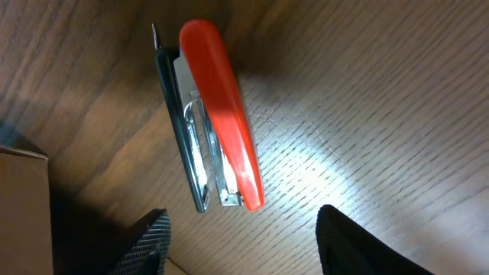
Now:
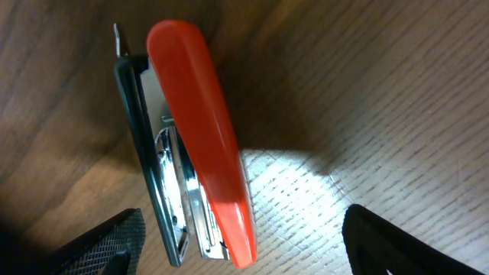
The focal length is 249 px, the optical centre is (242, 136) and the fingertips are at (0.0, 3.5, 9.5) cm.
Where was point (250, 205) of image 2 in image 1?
[258, 164]
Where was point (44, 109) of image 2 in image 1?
[93, 93]
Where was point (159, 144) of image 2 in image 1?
[186, 115]
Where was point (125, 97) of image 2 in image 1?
[163, 80]
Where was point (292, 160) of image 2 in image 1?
[289, 125]
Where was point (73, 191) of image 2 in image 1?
[115, 159]
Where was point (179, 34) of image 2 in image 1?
[202, 32]
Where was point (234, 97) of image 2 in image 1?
[243, 74]
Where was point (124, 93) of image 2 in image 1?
[162, 77]
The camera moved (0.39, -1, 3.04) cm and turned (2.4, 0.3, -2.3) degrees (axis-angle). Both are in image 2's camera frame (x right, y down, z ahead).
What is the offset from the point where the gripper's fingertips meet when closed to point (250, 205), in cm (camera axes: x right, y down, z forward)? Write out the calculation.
Match in image 1: (258, 164)
Lens distortion: small
Without the rotation = (258, 164) rotated by (-2.4, -0.3, 2.3) degrees = (255, 175)
Disparity in y = 175 - 205 = -30 px
Pixels from centre = 175 - 136 = 39 px
Depth = (focal length * move down - pixels from centre * move ahead) / disparity = (249 * (-1) - 39 * 3.04) / (-30) = (-249 - 118.56) / (-30) = -367.56 / (-30) = 12.3 cm
Right of the camera = (x - centre x) * depth / focal length = (250 - 242) * 12.3 / 249 = 0.4 cm
Down from the camera = (y - centre y) * depth / focal length = (205 - 136) * 12.3 / 249 = 3.4 cm
From the fingertips = (right, down, depth) - fingertips = (0.4, 3.4, 12.3) - (0.0, 3.5, 9.5) = (0.4, -0.1, 2.8) cm
Is that point where the fingertips would close? no
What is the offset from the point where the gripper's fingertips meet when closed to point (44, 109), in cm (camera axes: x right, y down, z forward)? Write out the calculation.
Match in image 1: (93, 93)
Lens distortion: small
Without the rotation = (93, 93) rotated by (-2.4, -0.3, 2.3) degrees = (94, 98)
Disparity in x = 94 - 44 = 50 px
Pixels from centre = 94 - 242 = -148 px
Depth = (focal length * move right - pixels from centre * move ahead) / disparity = (249 * 0.39 - (-148) * 3.04) / 50 = (97.11 - (-449.92)) / 50 = 547.03 / 50 = 10.9 cm
Right of the camera = (x - centre x) * depth / focal length = (44 - 242) * 10.9 / 249 = -8.7 cm
Down from the camera = (y - centre y) * depth / focal length = (109 - 136) * 10.9 / 249 = -1.2 cm
From the fingertips = (right, down, depth) - fingertips = (-8.7, -1.2, 10.9) - (0.0, 3.5, 9.5) = (-8.7, -4.7, 1.4) cm
Is that point where the fingertips would close? no
